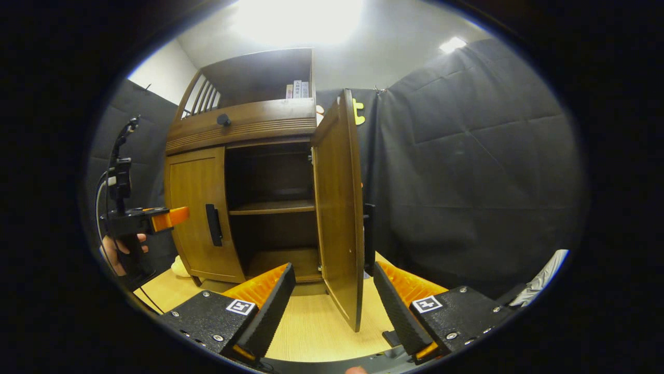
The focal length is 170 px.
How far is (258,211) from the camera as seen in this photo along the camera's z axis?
43.8cm

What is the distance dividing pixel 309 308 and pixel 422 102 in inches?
47.04

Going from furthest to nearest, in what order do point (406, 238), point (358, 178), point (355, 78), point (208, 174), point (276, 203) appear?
point (355, 78) → point (406, 238) → point (276, 203) → point (208, 174) → point (358, 178)

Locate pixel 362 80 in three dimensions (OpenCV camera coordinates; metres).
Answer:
(0.259, -1.135, 1.178)

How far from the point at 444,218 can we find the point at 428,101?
0.690 m

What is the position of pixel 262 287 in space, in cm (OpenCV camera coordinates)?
(-5.4, 8.3, 9.8)

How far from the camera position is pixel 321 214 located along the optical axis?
1.428 feet

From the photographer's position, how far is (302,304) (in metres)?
0.449

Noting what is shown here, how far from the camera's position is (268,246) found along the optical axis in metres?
0.780

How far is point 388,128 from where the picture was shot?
3.404 feet

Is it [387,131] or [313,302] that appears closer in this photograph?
[313,302]

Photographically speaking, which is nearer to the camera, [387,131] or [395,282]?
[395,282]

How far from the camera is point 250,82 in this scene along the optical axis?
627 mm

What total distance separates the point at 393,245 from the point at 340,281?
0.786 metres

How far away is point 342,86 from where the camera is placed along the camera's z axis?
3.784 feet

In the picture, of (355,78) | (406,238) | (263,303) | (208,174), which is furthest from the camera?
(355,78)

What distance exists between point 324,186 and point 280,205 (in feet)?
0.697

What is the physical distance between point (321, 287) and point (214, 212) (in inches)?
19.71

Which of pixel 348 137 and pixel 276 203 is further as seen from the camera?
pixel 276 203

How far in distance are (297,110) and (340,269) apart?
49.3 cm

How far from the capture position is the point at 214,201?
40.9 centimetres

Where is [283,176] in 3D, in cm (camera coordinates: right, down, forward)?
(-24.0, -7.9, 76.8)

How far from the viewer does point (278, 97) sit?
735mm
